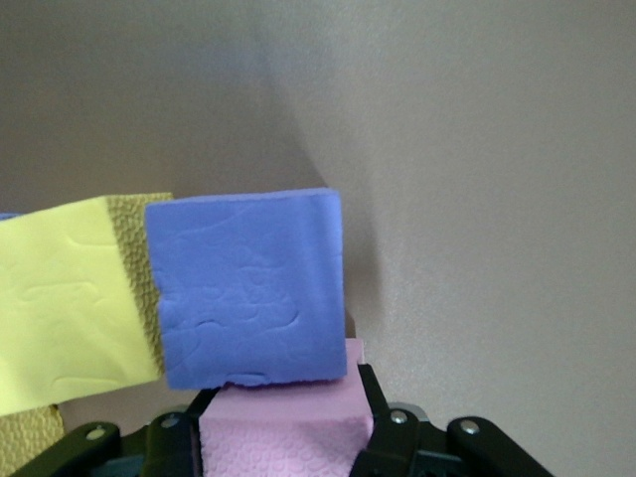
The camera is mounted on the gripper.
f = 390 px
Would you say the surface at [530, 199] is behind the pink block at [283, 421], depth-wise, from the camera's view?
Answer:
yes
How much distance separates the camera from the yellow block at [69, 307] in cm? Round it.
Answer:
approx. 12 cm
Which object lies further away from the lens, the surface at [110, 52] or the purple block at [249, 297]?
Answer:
the surface at [110, 52]
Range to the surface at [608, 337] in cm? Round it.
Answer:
approx. 19 cm
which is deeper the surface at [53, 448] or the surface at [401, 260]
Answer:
the surface at [401, 260]
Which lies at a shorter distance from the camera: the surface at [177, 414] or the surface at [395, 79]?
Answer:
the surface at [177, 414]
